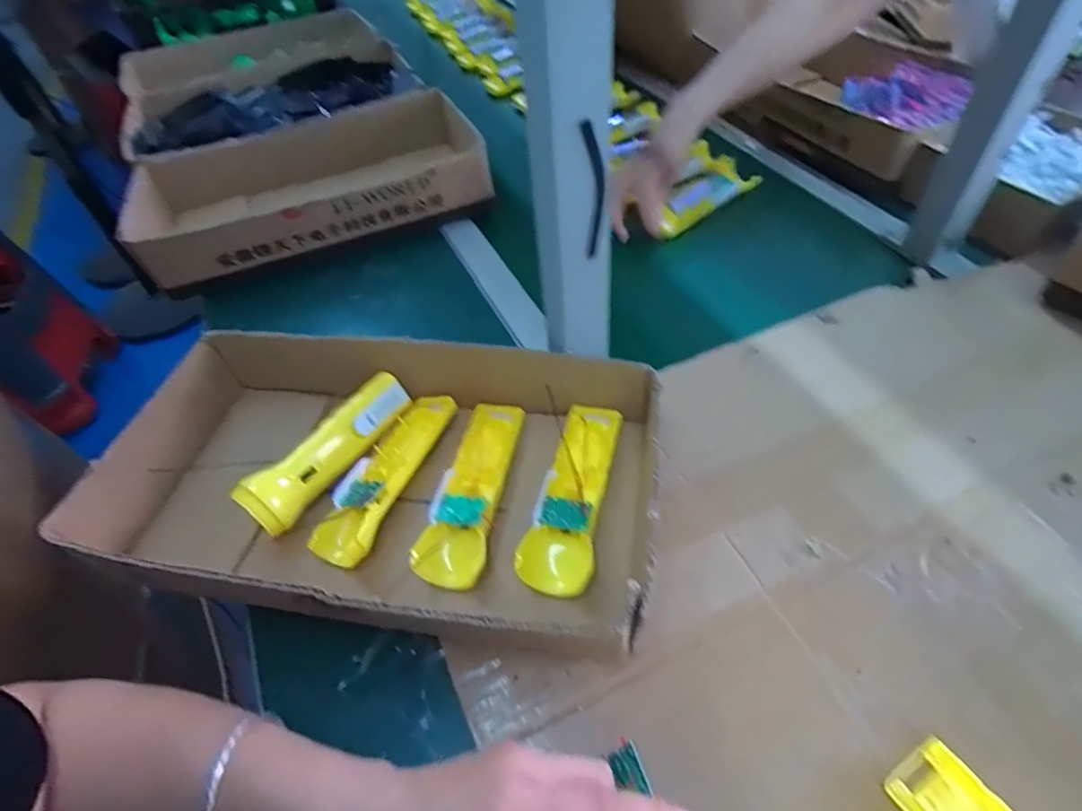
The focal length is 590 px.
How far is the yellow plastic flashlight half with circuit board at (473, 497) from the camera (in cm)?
47.2
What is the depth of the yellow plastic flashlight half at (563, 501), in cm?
45.2
